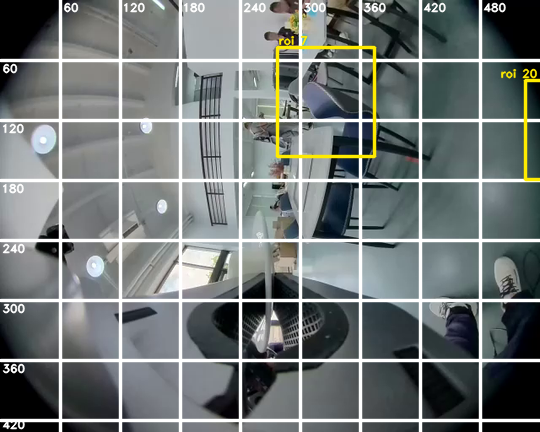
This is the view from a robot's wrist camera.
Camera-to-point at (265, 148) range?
About 6.43 metres.

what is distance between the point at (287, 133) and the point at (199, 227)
Roughly 5.39 metres in a straight line.

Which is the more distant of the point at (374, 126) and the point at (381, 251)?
The point at (381, 251) sits farther back.

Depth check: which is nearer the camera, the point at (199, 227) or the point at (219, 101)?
The point at (219, 101) is closer to the camera.

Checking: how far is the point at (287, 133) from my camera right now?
Approximately 2.60 metres.

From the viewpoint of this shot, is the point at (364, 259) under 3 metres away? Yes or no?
yes

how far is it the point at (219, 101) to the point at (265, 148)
approx 3.39 metres

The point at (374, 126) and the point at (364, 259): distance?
roughly 1.21 metres

